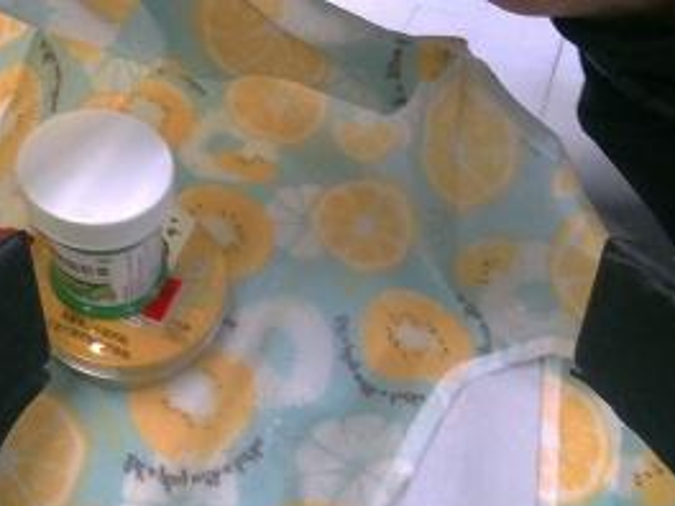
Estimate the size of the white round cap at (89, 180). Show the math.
Physical size ≈ 4.1 cm
Endpoints: (19, 180), (172, 180)
Size in pixels = 172 - 19 = 153 px
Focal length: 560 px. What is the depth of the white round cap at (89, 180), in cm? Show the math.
Depth = focal length * physical size / size in pixels = 560 * 4.1 / 153 = 15.0 cm
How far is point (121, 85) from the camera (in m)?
0.262
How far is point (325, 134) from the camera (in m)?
0.270
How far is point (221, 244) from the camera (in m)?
0.236
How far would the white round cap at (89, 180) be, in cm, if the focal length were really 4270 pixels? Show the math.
Depth = focal length * physical size / size in pixels = 4270 * 4.1 / 153 = 114.4 cm
